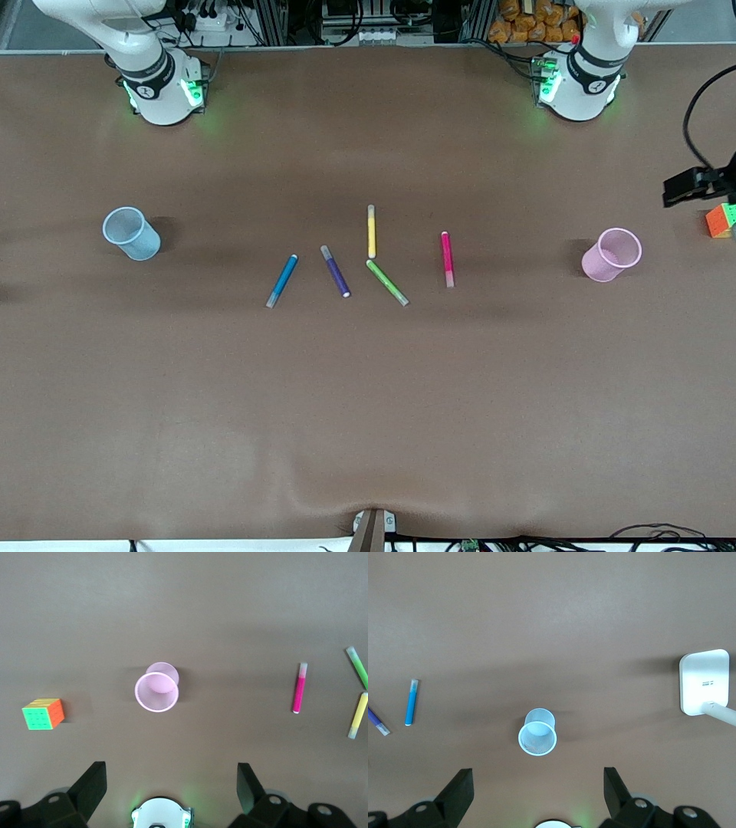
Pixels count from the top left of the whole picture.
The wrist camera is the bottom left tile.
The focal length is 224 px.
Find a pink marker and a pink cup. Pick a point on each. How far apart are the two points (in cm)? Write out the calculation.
Pink marker: at (298, 688), depth ≈ 55.3 cm
Pink cup: at (156, 688), depth ≈ 56.0 cm
Offset in the image plane ≈ 35.5 cm
Depth offset = 56.0 − 55.3 = 0.7 cm
Straight-line distance = √(offset in the image plane² + depth offset²) = √(35.5² + 0.7²) = 35.5 cm
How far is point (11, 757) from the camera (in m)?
0.657
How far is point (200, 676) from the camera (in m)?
0.554
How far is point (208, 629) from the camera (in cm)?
51.3
